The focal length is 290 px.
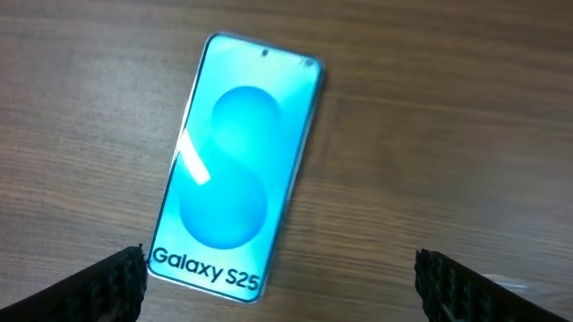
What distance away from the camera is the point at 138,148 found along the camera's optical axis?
0.575 feet

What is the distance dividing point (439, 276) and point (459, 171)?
0.109 meters

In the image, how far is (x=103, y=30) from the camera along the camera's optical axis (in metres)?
0.177

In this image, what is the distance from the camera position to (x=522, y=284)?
17.2cm

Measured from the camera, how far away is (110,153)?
175 millimetres

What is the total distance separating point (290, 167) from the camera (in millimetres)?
166

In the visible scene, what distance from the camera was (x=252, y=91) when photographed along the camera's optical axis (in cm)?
16.7

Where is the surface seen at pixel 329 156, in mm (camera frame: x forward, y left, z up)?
(174, -26, 3)

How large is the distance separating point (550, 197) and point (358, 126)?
4.83 inches

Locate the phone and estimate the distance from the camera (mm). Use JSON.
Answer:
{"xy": [237, 161], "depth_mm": 167}

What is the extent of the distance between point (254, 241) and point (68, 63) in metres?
0.158

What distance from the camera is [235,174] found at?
167mm

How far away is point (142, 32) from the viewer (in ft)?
0.579

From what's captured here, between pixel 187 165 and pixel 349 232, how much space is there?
0.338ft

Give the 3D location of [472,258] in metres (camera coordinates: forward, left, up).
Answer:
(0.172, -0.111, -0.058)
